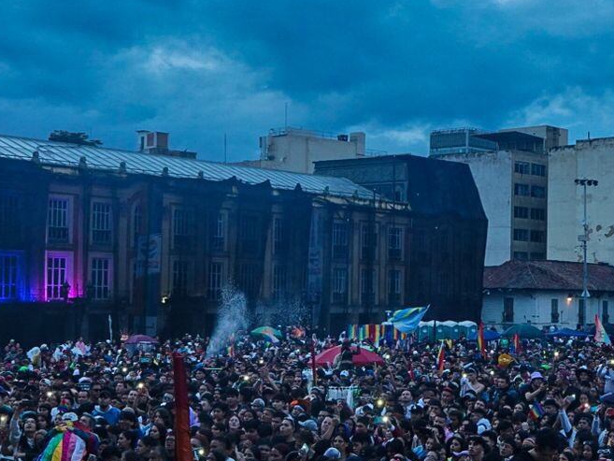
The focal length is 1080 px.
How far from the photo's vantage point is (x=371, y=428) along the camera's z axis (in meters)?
15.8

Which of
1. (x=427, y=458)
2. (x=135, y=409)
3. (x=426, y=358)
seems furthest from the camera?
(x=426, y=358)

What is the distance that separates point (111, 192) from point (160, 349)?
22.8 metres

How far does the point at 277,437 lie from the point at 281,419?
258cm

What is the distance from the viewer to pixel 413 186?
74.9m

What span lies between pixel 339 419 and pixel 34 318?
40133 mm

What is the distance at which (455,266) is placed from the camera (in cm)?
7397

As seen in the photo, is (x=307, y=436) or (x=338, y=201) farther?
(x=338, y=201)

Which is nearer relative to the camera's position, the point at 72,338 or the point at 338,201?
the point at 72,338

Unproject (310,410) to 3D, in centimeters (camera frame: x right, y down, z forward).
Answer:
(8, 312, 1874)

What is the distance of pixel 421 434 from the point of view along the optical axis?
15323mm

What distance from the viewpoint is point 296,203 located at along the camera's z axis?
66275mm

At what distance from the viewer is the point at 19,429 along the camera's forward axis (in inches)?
675

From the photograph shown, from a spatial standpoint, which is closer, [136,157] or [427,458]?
[427,458]

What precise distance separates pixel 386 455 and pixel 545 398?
341 inches

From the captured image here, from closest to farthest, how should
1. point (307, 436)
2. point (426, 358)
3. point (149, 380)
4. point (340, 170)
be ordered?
1. point (307, 436)
2. point (149, 380)
3. point (426, 358)
4. point (340, 170)

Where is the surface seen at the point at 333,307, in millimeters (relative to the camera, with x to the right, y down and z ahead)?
(1667, 4761, 67132)

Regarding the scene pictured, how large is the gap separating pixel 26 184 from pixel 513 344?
25767 millimetres

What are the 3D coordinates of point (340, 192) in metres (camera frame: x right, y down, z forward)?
(2.29, -2.53, 72.08)

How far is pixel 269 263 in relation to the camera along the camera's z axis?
65.0 metres

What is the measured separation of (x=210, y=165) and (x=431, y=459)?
57.9 m

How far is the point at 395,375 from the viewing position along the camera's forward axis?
87.5 ft

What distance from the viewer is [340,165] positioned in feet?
262
